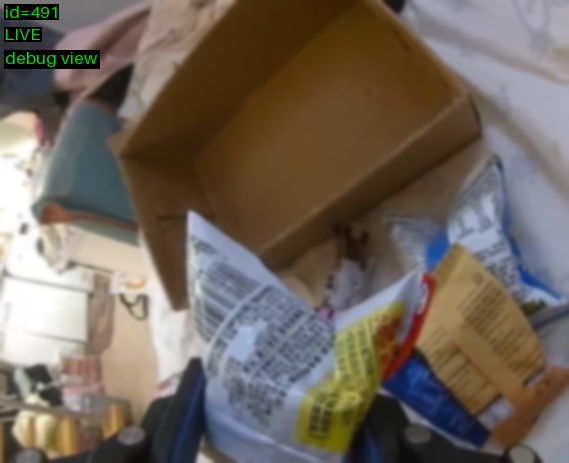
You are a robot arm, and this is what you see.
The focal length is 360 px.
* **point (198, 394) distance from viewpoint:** 89 mm.
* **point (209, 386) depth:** 91 mm.
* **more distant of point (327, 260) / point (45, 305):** Point (45, 305).
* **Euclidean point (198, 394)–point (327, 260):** 223 mm.
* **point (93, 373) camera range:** 2025 mm.
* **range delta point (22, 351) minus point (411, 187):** 1644 mm.
